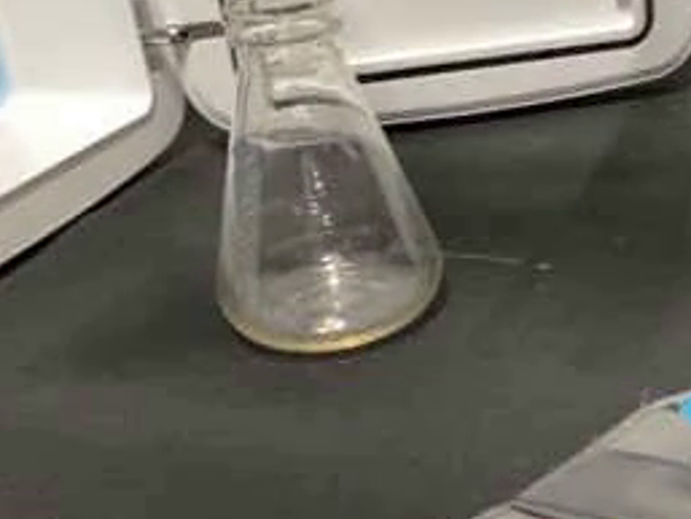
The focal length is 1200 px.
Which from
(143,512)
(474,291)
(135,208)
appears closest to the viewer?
(143,512)

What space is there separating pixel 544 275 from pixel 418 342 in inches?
2.47

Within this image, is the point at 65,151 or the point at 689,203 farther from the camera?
the point at 65,151

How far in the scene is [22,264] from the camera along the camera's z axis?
1.752 ft

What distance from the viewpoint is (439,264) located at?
441 mm

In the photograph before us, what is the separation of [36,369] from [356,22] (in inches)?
10.26

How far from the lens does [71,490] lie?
0.367m

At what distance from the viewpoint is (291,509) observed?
1.112 ft

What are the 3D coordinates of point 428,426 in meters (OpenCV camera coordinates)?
(0.025, 0.051, 0.365)

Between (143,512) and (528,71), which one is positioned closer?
(143,512)

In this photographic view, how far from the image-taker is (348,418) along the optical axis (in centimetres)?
37.8

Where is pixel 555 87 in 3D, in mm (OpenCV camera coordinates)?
(108, -90, 617)

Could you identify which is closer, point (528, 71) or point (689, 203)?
point (689, 203)

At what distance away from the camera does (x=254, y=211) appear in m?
0.415

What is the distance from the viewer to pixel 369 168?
0.415 metres

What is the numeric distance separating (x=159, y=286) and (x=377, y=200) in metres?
0.118

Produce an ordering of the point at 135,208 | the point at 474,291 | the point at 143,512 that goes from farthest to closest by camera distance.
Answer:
1. the point at 135,208
2. the point at 474,291
3. the point at 143,512

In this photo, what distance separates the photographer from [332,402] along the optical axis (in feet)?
1.272

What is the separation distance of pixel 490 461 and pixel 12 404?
170mm

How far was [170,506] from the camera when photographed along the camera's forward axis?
0.350m

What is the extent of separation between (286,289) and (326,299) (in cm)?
1.4

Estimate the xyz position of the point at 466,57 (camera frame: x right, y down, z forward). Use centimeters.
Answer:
(6.2, -10.3, 61.6)

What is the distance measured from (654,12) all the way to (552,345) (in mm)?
276
